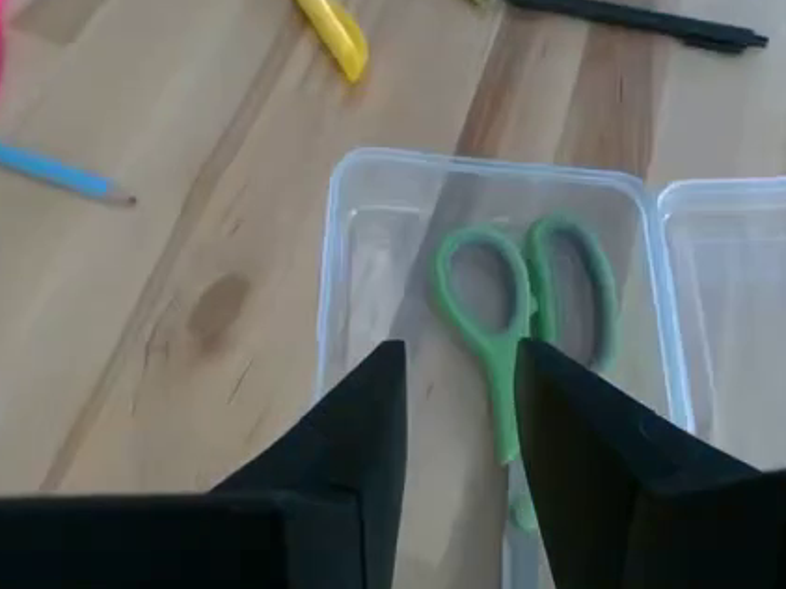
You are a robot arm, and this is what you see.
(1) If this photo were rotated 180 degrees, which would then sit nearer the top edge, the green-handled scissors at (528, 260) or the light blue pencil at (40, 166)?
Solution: the green-handled scissors
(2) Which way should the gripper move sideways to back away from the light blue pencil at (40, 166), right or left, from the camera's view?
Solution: right
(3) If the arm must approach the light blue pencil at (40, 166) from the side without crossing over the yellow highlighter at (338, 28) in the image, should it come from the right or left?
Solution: left
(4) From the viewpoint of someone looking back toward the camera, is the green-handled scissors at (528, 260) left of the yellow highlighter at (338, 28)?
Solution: yes
